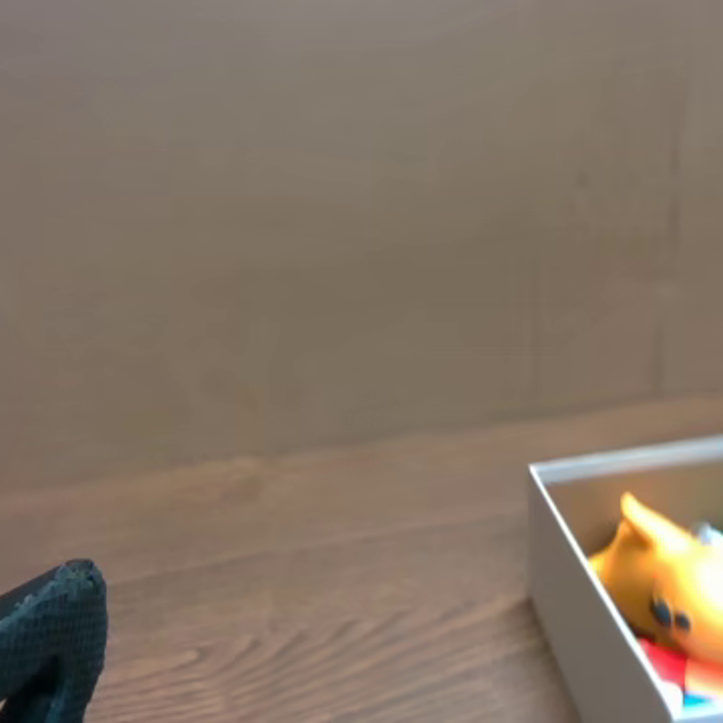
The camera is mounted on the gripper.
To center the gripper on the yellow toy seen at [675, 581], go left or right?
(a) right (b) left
(a) right

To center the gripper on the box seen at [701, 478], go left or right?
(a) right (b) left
(a) right

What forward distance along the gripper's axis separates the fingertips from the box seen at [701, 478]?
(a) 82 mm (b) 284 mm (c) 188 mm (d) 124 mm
(b) 284 mm

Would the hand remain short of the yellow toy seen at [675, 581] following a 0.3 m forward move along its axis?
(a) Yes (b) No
(b) No

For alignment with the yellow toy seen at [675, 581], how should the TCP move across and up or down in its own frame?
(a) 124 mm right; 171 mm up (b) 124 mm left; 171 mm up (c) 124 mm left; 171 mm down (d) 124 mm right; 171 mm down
(d) 124 mm right; 171 mm down

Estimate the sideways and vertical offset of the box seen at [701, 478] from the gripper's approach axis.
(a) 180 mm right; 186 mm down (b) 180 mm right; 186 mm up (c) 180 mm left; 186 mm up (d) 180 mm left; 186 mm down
(a) 180 mm right; 186 mm down

